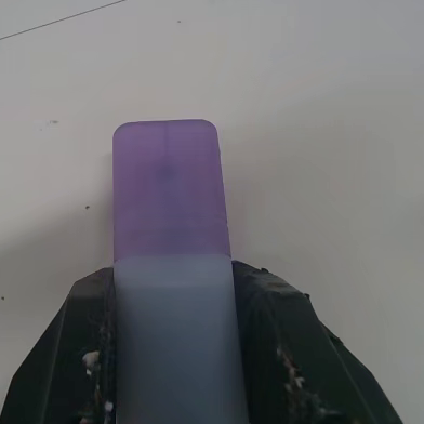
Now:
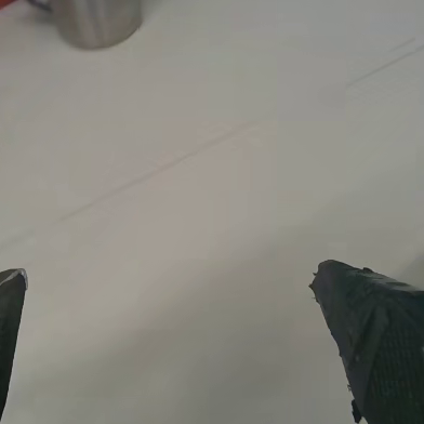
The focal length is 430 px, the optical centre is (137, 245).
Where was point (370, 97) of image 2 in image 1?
out of view
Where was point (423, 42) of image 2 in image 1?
out of view
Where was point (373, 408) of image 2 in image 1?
on the gripper
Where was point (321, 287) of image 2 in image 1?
on the gripper
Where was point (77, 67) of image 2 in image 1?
out of view
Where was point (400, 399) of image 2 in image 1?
on the gripper
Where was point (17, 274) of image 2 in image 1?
on the gripper
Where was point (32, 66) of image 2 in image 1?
out of view
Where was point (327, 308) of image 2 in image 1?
on the gripper
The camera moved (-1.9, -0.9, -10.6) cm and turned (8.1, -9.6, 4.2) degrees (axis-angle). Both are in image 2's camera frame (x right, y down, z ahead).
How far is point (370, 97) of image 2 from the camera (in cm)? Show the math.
In image 1: out of view, so can't triangulate
Depth by eye: about 25.9 cm
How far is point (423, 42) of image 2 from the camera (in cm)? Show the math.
In image 1: out of view, so can't triangulate
Depth by eye: about 27.7 cm
